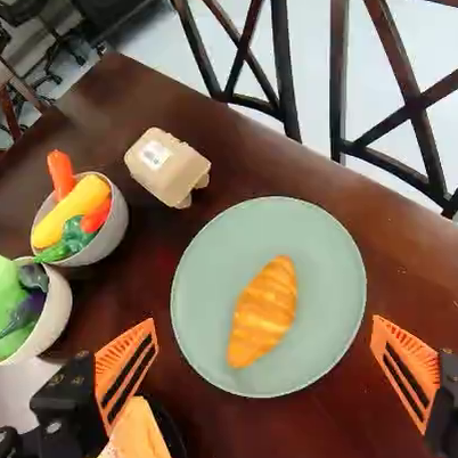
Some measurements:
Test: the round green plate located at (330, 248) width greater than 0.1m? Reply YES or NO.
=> YES
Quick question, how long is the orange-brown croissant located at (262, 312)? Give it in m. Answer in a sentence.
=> Along its longest axis, the orange-brown croissant located at (262, 312) measures 0.126m.
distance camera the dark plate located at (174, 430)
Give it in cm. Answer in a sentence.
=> The dark plate located at (174, 430) lies at roughly 31.3cm from the camera.
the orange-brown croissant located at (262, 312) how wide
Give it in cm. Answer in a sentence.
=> The physical width of the orange-brown croissant located at (262, 312) comes out to 6.8cm.
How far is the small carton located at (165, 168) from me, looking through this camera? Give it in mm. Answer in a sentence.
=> From where the picture was taken, the small carton located at (165, 168) is about 406mm away.
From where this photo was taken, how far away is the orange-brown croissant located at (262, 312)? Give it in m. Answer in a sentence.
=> The z-distance from the camera to the orange-brown croissant located at (262, 312) is 0.302m.
